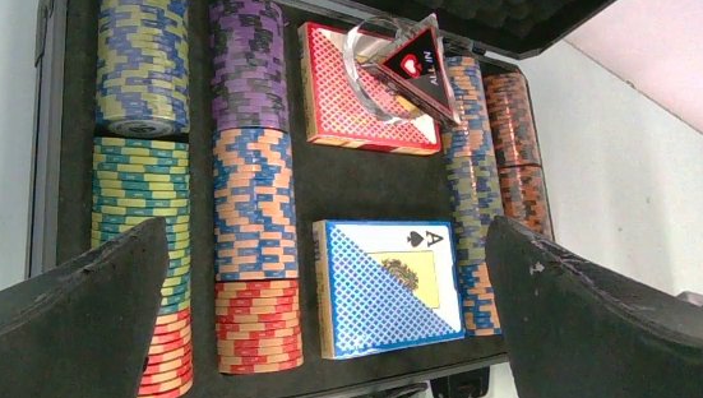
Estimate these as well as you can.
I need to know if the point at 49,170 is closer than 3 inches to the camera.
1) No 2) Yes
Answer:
1) No
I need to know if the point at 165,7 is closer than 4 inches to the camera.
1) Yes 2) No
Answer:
2) No
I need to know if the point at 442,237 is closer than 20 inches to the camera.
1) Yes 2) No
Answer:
1) Yes
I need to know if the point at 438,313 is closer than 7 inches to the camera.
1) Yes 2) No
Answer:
2) No
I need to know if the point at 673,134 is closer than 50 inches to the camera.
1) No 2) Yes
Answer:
2) Yes
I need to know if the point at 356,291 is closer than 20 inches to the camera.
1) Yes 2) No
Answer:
1) Yes
